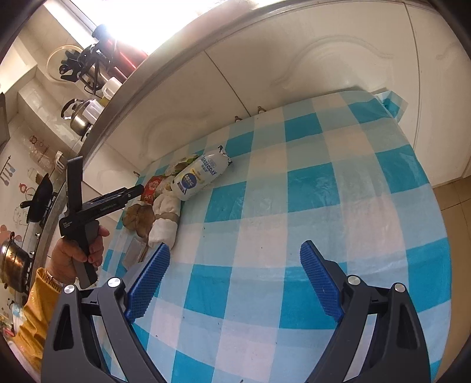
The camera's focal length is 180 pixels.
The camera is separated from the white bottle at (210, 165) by 24.7 cm.
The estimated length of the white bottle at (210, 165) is 9.6 cm.
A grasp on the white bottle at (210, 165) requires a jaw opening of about 3.8 cm.
